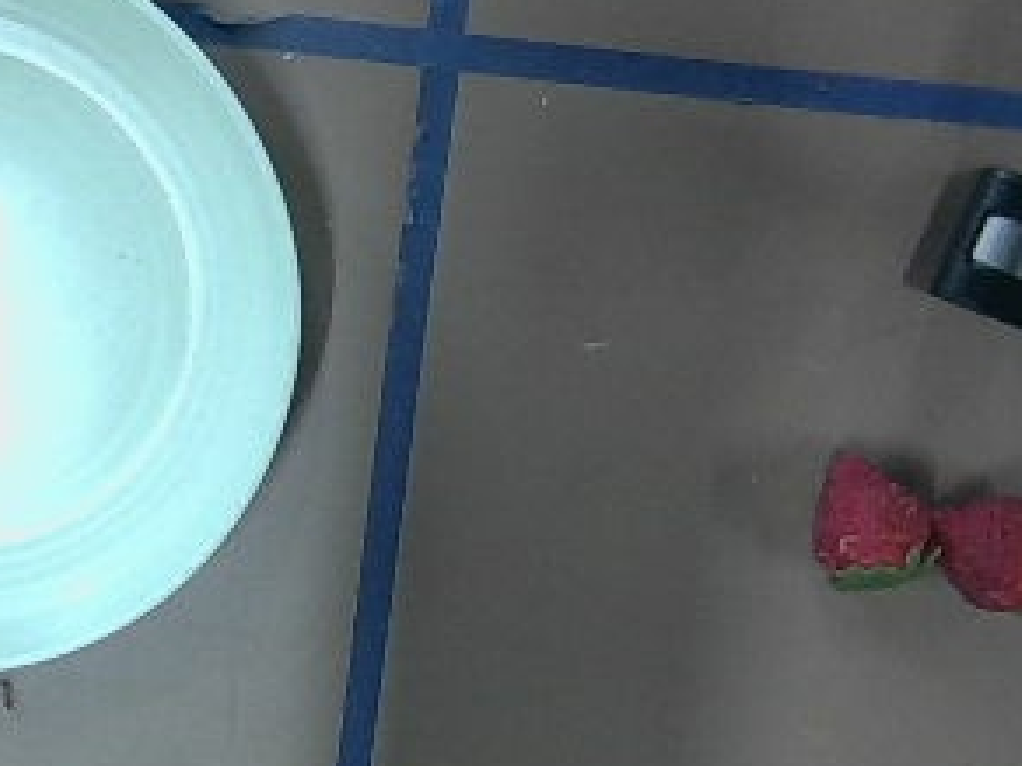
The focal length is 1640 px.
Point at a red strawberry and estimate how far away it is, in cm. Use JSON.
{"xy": [876, 522], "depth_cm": 43.2}
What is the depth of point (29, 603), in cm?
45.0
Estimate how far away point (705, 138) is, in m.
0.43
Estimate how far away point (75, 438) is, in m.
0.45
